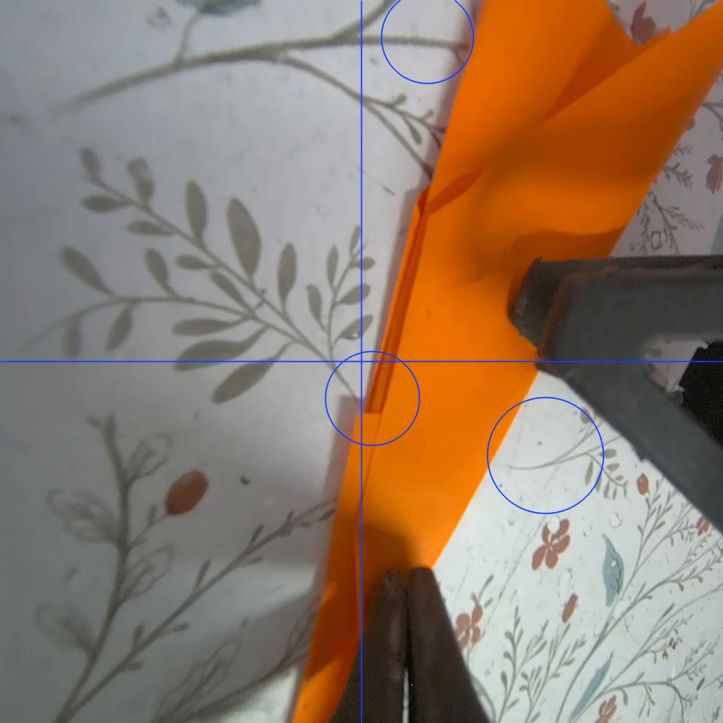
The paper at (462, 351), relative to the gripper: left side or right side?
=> right
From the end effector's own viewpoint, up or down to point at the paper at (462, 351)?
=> up
